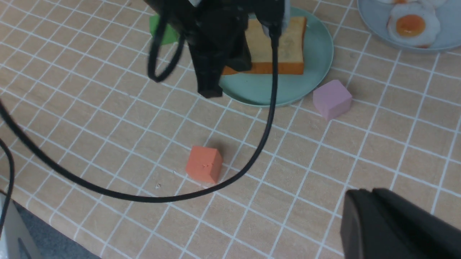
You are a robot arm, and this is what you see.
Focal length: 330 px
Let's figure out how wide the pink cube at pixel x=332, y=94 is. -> Approx. 4.5 cm.
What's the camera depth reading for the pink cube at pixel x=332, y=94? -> Approx. 42.1 cm.
